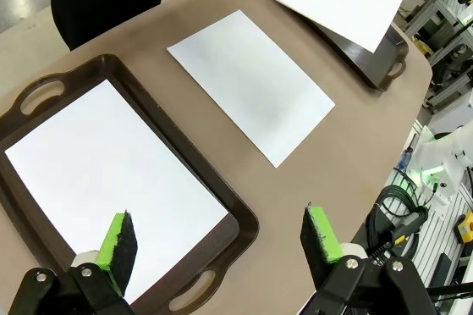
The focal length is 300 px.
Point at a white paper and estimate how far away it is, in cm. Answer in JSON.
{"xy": [272, 99], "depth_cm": 57.4}
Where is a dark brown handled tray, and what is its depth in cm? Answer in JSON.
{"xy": [221, 247], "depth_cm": 43.9}
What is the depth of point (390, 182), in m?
0.762
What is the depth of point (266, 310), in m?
0.418
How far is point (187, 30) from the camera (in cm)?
58.8
